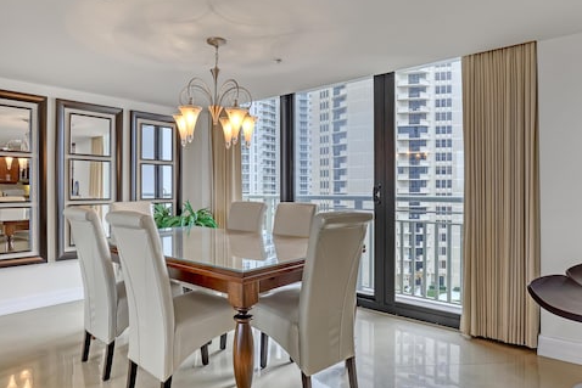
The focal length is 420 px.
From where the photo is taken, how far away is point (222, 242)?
2950 mm

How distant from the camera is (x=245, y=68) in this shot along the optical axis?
12.1 ft

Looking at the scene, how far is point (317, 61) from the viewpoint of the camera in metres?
3.50

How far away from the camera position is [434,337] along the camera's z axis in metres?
3.44

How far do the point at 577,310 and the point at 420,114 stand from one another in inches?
98.8

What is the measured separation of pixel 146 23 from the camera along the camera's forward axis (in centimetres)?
260

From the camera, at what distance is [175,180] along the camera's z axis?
543 centimetres

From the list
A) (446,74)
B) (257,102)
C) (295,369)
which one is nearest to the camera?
(295,369)

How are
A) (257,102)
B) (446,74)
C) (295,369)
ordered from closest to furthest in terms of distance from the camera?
(295,369) < (446,74) < (257,102)

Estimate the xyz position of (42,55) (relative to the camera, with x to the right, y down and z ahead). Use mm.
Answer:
(-2005, -1117, 3225)

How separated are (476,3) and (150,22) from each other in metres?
1.97

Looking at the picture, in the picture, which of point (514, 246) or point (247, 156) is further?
point (247, 156)

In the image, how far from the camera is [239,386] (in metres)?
2.08

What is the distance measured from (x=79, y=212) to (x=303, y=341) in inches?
62.3

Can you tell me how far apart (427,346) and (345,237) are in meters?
1.60

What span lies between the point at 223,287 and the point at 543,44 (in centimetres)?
285

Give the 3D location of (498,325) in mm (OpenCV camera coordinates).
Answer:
(1599, 1015, 3313)

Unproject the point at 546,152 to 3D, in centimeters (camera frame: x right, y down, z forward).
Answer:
(185, -30, 310)

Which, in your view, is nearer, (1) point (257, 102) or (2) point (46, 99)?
(2) point (46, 99)

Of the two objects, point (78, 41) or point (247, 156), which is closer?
point (78, 41)

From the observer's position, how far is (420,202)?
400cm

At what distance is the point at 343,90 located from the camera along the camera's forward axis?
4441mm

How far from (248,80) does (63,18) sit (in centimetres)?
191
